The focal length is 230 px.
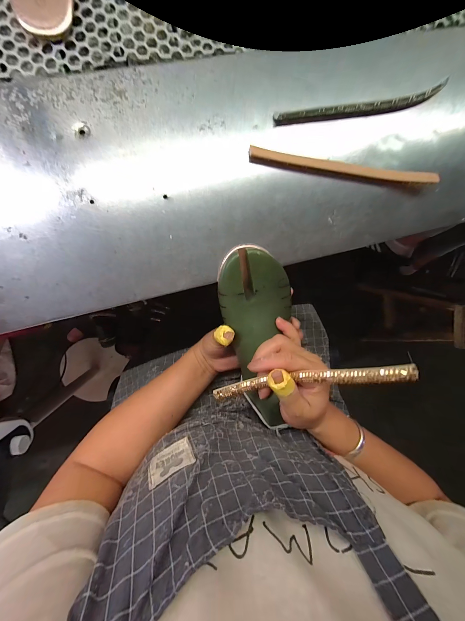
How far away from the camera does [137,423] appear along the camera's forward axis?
303mm

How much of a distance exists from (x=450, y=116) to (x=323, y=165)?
18.4 centimetres

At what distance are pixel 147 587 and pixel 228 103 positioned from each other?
0.425 m

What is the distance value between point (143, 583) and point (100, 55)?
48.8 centimetres

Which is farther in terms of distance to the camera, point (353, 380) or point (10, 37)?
point (10, 37)

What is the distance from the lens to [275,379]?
21.9 centimetres

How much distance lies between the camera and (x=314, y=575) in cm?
15.9

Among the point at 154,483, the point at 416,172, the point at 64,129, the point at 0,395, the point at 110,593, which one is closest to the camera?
the point at 110,593

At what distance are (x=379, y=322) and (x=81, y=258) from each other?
113.2cm

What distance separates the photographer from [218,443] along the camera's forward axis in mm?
253

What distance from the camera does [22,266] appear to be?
249 millimetres

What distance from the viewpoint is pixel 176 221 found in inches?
10.40

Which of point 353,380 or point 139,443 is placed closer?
point 353,380

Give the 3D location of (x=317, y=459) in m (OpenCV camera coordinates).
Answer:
(0.089, 0.156, 0.244)

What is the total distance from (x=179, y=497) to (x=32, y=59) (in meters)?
0.475

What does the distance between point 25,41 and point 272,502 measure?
0.523 meters

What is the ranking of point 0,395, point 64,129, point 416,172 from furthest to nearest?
1. point 0,395
2. point 416,172
3. point 64,129

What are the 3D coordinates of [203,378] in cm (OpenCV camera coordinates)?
(-4.2, 10.0, 34.3)

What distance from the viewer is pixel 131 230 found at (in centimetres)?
26.0

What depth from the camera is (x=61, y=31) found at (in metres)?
0.258

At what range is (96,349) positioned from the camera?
998 millimetres

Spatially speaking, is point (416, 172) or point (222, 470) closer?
point (222, 470)

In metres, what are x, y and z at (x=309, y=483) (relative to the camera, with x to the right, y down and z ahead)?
(0.071, 0.159, 0.216)
